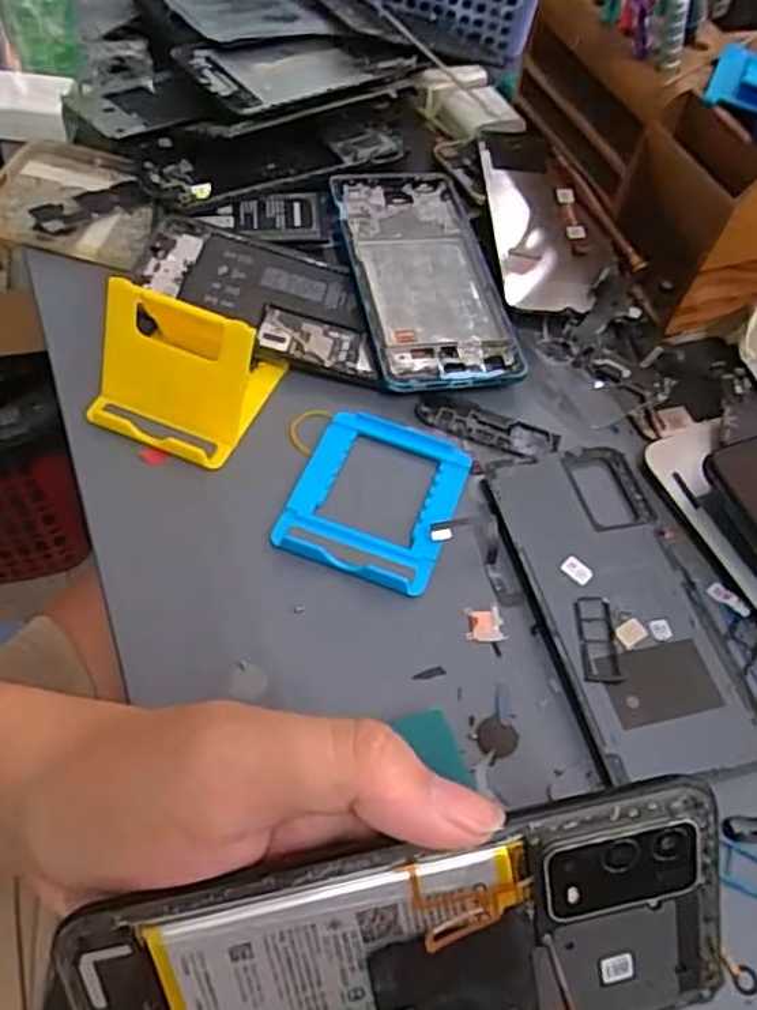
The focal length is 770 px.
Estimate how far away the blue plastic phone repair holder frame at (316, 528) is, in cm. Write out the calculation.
Edge pixels: (305, 464), (452, 518)
Actual span: about 7.2 cm
Apparent span = sqrt((452 - 305)^2 + (518 - 464)^2) = 157 px
Distance = focal length * actual span / apparent span = 770 * 7.2 / 157 = 35.3 cm
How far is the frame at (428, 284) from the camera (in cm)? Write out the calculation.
Edge pixels: (399, 173), (458, 390)
Actual span: about 12.4 cm
Apparent span = sqrt((458 - 399)^2 + (390 - 173)^2) = 225 px
Distance = focal length * actual span / apparent span = 770 * 12.4 / 225 = 42.4 cm
